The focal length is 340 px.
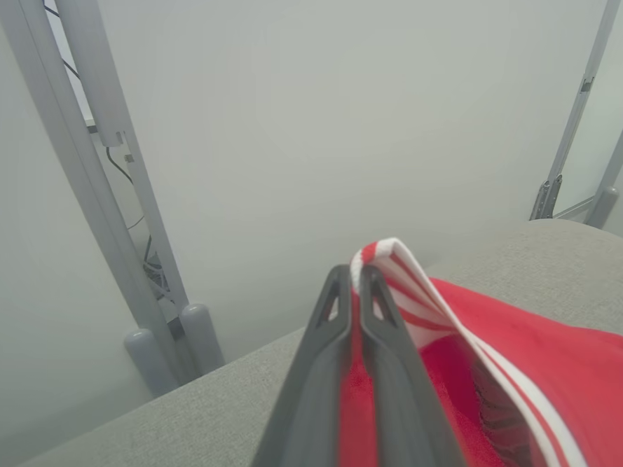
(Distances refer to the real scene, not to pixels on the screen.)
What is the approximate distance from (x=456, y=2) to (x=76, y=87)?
514mm

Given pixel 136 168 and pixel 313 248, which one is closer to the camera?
pixel 136 168

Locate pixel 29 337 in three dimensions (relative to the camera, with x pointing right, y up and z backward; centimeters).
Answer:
(-33.6, -12.5, -44.2)

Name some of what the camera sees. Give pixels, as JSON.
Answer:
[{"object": "garment", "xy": [577, 389]}]

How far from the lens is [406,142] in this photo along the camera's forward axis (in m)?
0.586

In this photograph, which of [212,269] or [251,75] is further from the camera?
[212,269]

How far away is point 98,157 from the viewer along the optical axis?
404mm

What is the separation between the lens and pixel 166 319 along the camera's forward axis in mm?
535

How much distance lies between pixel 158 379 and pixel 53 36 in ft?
1.477

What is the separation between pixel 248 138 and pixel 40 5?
22.2 centimetres

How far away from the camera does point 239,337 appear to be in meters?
0.620

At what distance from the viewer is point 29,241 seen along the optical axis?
1.313 ft

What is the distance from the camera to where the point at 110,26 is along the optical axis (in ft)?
1.178

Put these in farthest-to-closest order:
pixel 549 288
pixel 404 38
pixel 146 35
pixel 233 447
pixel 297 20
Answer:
pixel 404 38
pixel 297 20
pixel 146 35
pixel 549 288
pixel 233 447

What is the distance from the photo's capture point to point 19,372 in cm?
45.3

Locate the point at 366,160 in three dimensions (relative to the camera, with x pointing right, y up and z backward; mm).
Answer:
(91, 120, -566)

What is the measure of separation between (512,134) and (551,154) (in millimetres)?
213

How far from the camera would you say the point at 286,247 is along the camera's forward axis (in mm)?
575
